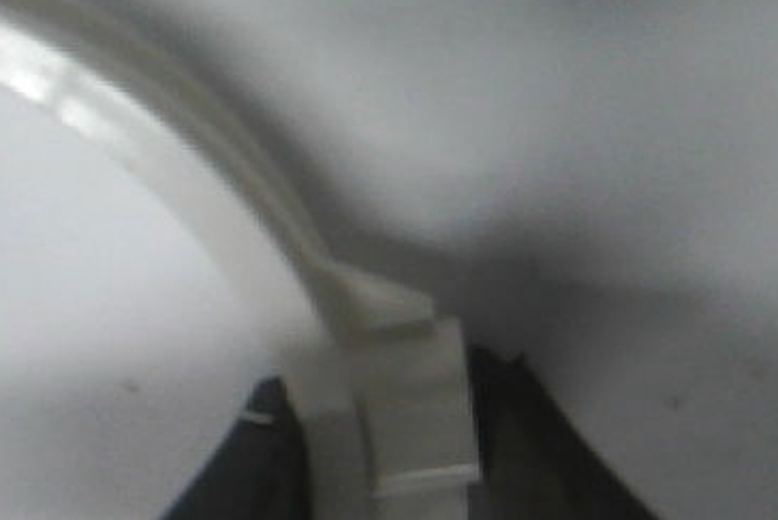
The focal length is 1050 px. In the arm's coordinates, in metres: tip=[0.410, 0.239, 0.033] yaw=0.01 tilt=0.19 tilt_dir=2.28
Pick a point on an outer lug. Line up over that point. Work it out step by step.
Outer lug: at (409, 399)
Going straight down, the gripper lands at: (407, 459)
Error right in the picture ≈ 0.000 m
Error up in the picture ≈ 0.008 m
Picture right, in the arm's axes = (cos(yaw), sin(yaw)) = (cos(0.01), sin(0.01)) = (1.000, 0.010)
Picture up, in the arm's axes = (-sin(yaw), cos(yaw)) = (-0.010, 1.000)
Move = error right · picture right + error up · picture up = 0.000 · (1.000, 0.010) + 0.008 · (-0.010, 1.000) = (0.000, 0.008) m
Goal = tip + move = (0.410, 0.239) + (0.000, 0.008) = (0.410, 0.247) m
Distance to move = √(0.000² + 0.008²) = 0.008 m
Lined up before moving (within 0.02 m)? 0.008 < 0.02, so yes
